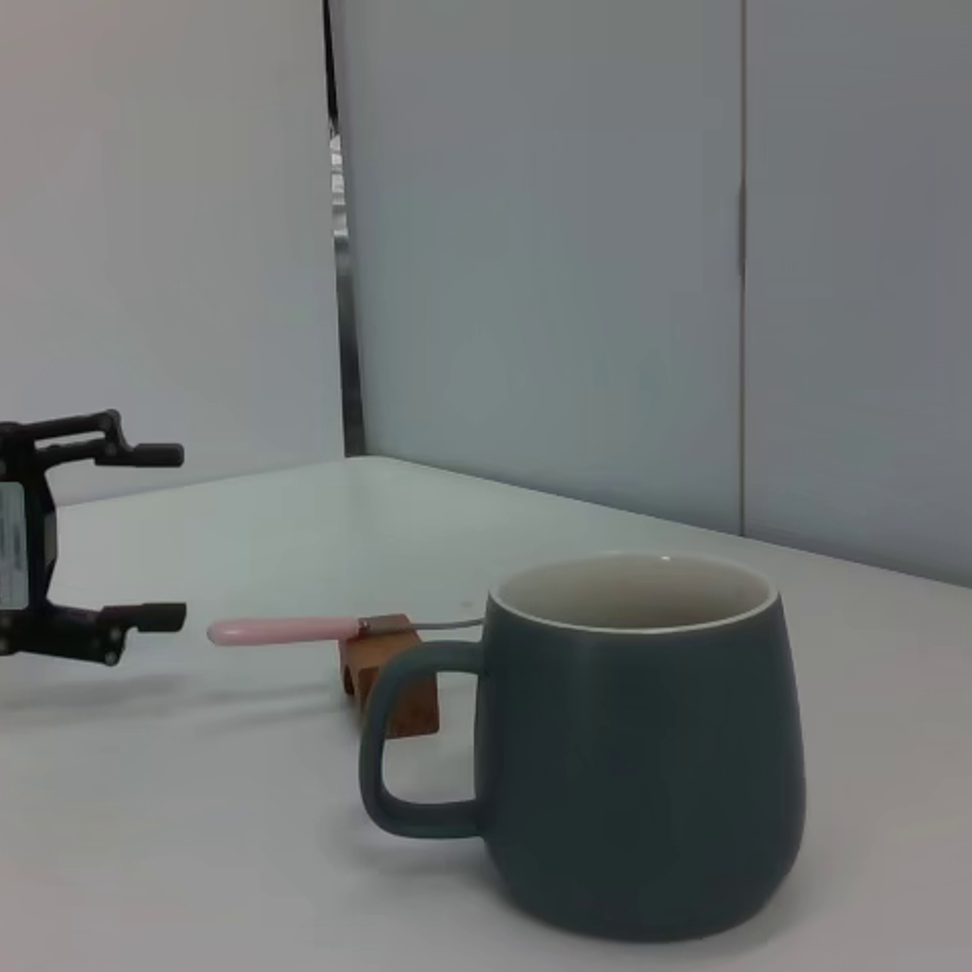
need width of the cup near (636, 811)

4.7 inches

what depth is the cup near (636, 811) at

12.3 inches

